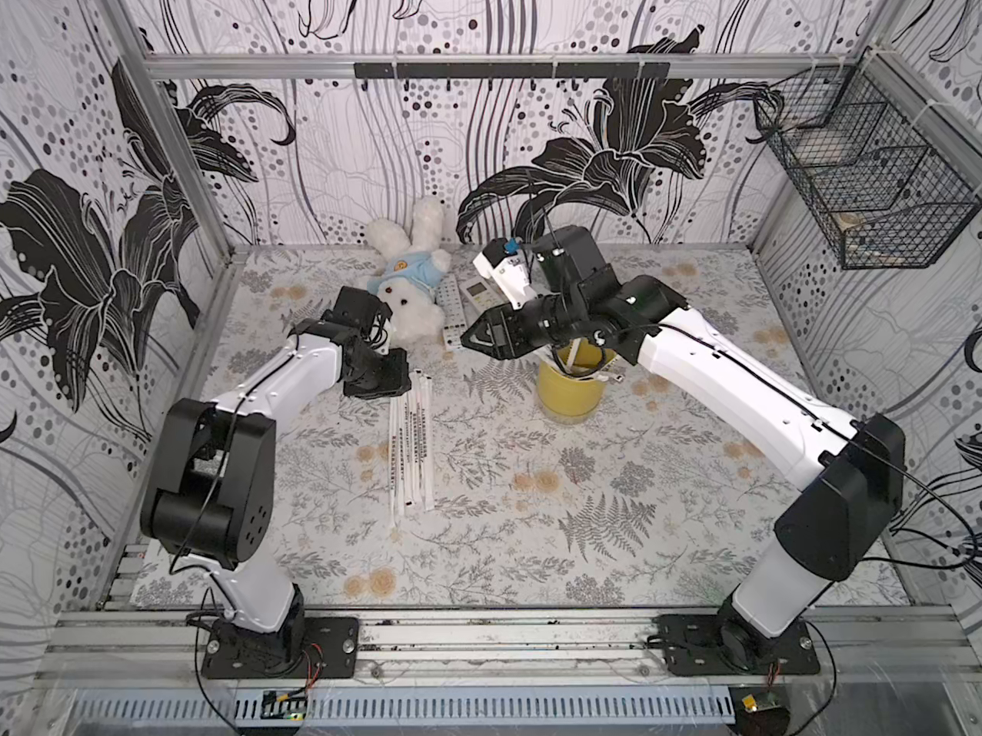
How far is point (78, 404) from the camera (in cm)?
81.9
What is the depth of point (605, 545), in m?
0.843
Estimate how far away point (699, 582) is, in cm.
80.6
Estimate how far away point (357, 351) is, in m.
0.717
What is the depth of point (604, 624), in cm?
77.8
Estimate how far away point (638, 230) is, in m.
1.254
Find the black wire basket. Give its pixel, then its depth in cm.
(874, 166), 91.0 cm
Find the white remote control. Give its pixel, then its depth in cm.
(448, 295), 113.1 cm
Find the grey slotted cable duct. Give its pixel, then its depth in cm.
(668, 708), 71.3 cm
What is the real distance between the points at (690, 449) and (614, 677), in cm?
36.7
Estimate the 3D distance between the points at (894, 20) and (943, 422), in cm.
61.4
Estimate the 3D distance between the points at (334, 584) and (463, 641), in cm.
20.0
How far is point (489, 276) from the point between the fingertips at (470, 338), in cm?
10.5
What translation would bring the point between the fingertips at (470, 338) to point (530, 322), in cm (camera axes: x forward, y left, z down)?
-9.8, -7.1, -2.6
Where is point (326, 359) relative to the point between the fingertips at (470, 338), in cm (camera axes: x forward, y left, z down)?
-12.2, 16.7, 1.6
